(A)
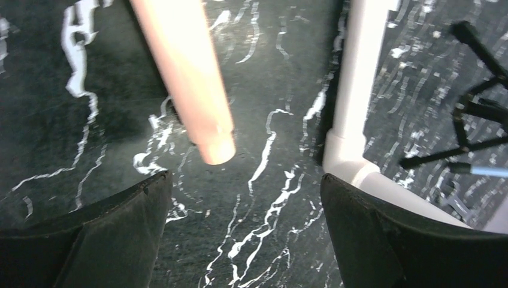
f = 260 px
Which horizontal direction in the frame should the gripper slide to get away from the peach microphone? right
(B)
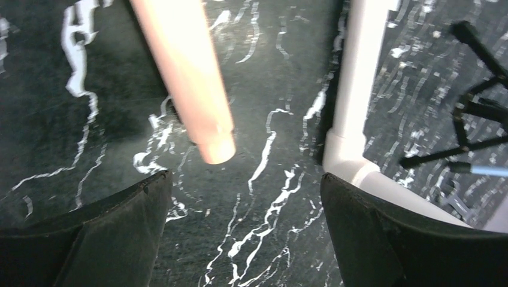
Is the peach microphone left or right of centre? left
